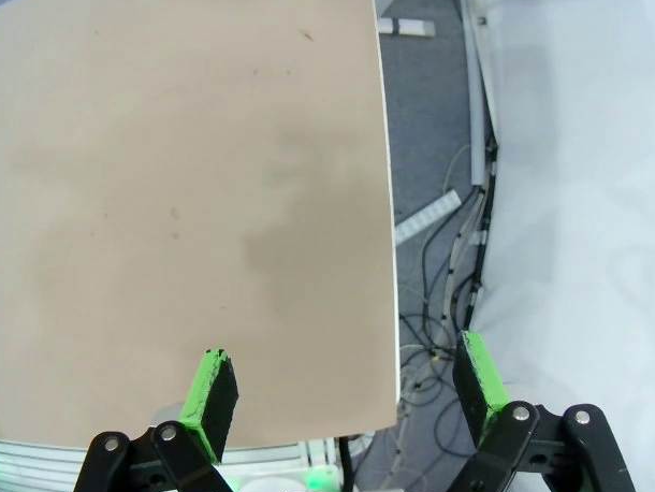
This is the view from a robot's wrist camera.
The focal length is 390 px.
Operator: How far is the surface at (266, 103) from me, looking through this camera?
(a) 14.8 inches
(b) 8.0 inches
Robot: (a)
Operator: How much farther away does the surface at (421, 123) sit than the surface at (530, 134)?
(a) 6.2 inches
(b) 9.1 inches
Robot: (b)
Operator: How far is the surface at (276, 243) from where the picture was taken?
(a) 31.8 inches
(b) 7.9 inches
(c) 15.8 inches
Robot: (c)
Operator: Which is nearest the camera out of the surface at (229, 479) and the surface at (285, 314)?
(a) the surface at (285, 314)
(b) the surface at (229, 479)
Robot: (a)
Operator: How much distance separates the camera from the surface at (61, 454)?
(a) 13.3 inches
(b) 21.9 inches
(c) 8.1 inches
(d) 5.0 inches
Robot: (b)
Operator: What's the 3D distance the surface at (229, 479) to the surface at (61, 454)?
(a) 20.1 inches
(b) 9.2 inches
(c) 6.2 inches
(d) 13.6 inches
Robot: (d)
